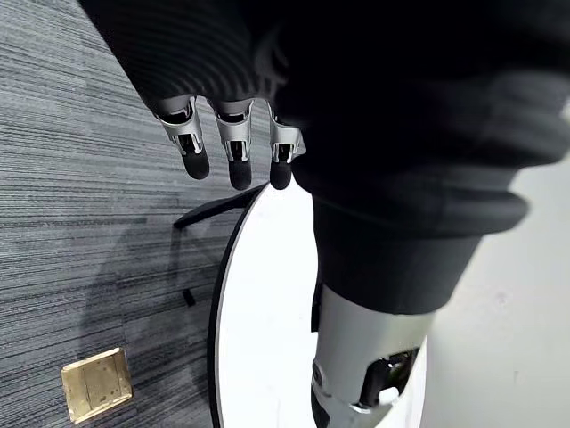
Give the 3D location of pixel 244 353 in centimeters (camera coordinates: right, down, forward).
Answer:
(-6.2, 17.5, 36.2)

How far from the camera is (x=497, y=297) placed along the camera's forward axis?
788 mm

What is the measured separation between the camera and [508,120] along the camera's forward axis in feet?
0.14

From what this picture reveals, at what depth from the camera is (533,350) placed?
28.99 inches

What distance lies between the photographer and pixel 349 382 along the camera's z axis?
64 millimetres

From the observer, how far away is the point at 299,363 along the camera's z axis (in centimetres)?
44.2

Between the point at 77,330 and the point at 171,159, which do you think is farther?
the point at 171,159

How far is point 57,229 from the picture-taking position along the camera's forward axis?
1.866 feet

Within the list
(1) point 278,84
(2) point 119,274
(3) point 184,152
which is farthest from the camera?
(2) point 119,274

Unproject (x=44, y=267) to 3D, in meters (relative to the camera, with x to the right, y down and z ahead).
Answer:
(-0.492, 0.090, 0.543)

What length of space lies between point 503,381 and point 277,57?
3.552 ft

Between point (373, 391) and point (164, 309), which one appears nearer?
point (373, 391)

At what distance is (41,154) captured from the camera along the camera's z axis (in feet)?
1.88

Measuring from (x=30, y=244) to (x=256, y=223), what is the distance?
1.565ft

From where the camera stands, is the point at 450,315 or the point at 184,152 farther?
the point at 450,315

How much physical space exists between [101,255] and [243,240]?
0.43 m

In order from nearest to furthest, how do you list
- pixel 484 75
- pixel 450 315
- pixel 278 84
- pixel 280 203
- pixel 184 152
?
pixel 484 75
pixel 278 84
pixel 184 152
pixel 280 203
pixel 450 315

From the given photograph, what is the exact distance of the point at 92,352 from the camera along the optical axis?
56.9cm

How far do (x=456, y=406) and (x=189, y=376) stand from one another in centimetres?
84.7

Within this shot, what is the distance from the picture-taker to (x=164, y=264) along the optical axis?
27.68 inches

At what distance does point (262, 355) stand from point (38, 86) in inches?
28.72

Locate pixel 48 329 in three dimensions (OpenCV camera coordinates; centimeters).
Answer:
(-47.2, 20.8, 52.9)

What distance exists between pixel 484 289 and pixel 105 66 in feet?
3.97
